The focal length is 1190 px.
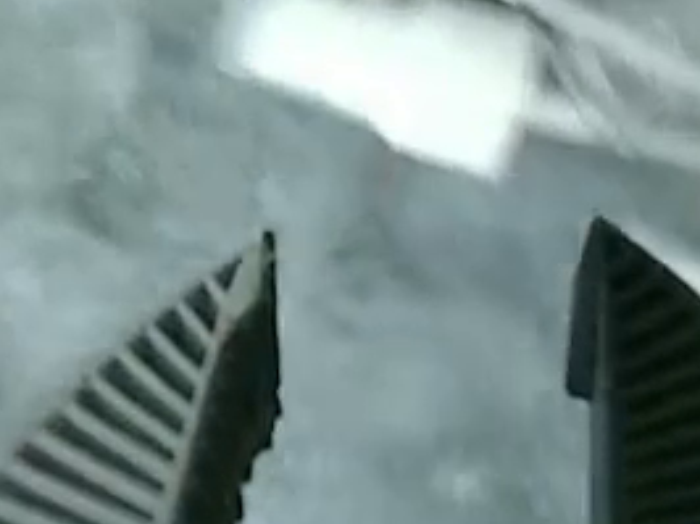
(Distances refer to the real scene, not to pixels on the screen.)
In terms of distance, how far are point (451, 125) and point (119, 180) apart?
5.0 cm

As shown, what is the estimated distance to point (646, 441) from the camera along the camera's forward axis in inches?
3.94

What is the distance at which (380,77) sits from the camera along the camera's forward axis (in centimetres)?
15.0

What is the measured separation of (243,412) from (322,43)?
0.06m

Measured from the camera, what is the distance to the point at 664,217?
0.553 ft

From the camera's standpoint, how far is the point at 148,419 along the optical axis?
0.10 metres

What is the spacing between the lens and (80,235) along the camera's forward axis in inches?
6.85

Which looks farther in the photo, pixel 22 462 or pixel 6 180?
pixel 6 180

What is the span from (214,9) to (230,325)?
6.5 cm

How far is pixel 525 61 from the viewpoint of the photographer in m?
0.15

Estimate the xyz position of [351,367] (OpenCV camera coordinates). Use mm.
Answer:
(0, 15, 180)

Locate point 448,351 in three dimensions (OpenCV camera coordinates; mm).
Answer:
(15, 13, 178)

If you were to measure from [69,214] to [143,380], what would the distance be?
0.07 m

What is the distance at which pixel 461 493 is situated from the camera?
18.8cm

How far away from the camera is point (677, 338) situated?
0.11 meters

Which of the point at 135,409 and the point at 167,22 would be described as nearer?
the point at 135,409

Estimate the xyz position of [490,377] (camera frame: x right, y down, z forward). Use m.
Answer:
(0.021, 0.017, 0.179)

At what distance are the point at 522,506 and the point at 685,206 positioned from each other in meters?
0.05

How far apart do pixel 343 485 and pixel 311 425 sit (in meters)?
0.01

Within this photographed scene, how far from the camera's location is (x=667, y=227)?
6.66 inches
